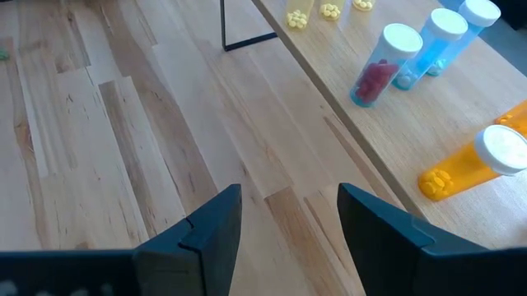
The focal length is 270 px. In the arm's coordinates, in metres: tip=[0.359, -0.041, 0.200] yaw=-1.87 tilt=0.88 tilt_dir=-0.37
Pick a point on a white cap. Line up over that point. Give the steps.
White cap: pixel (500, 144)
Spot straight below the gripper: (262, 258)
Offset right in the image ≈ 0.110 m
Offset up in the image ≈ 0.032 m
Image right, in the arm's axes = (cos(yaw), sin(yaw)) = (cos(-1.87), sin(-1.87)) = (-0.295, -0.956)
Image up, in the arm's axes = (-sin(yaw), cos(yaw)) = (0.956, -0.295)
Move = offset right · image right + offset up · image up = 0.110 · (-0.295, -0.956) + 0.032 · (0.956, -0.295) = (-0.002, -0.115) m
Target = tip + move = (0.359, -0.041) + (-0.002, -0.115) = (0.357, -0.156) m
Length of the move = √((-0.002)² + (-0.115)²) = 0.115 m
Already lined up (within 0.02 m)? 0.115 ≥ 0.02, so no
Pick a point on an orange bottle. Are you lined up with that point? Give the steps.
Orange bottle: pixel (491, 157)
Spot straight below the gripper: (262, 258)
Offset right in the image ≈ 0.103 m
Offset up in the image ≈ 0.025 m
Image right, in the arm's axes = (cos(yaw), sin(yaw)) = (cos(-1.87), sin(-1.87)) = (-0.295, -0.956)
Image up, in the arm's axes = (-sin(yaw), cos(yaw)) = (0.956, -0.295)
Move = offset right · image right + offset up · image up = 0.103 · (-0.295, -0.956) + 0.025 · (0.956, -0.295) = (-0.006, -0.106) m
Target = tip + move = (0.359, -0.041) + (-0.006, -0.106) = (0.353, -0.147) m
Length of the move = √((-0.006)² + (-0.106)²) = 0.106 m
Lined up (within 0.02 m)? 0.106 ≥ 0.02, so no
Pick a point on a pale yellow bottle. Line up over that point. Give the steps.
Pale yellow bottle: pixel (300, 12)
Spot straight below the gripper: (262, 258)
Offset right in the image ≈ 0.022 m
Offset up in the image ≈ 0.195 m
Image right, in the arm's axes = (cos(yaw), sin(yaw)) = (cos(-1.87), sin(-1.87)) = (-0.295, -0.956)
Image up, in the arm's axes = (-sin(yaw), cos(yaw)) = (0.956, -0.295)
Move = offset right · image right + offset up · image up = 0.022 · (-0.295, -0.956) + 0.195 · (0.956, -0.295) = (0.180, -0.079) m
Target = tip + move = (0.359, -0.041) + (0.180, -0.079) = (0.539, -0.120) m
Length of the move = √(0.180² + (-0.079)²) = 0.197 m
Already lined up (within 0.02 m)? 0.197 ≥ 0.02, so no
